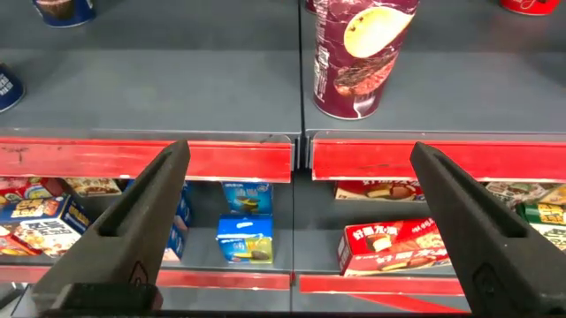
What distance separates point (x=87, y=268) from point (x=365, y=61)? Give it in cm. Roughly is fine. 22 cm.
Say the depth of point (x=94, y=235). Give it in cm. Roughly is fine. 7 cm.
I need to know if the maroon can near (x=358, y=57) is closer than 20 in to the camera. Yes.
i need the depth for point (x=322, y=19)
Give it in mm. 211 mm.
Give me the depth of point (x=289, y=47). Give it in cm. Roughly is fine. 37 cm.
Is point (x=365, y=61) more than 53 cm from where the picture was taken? No.
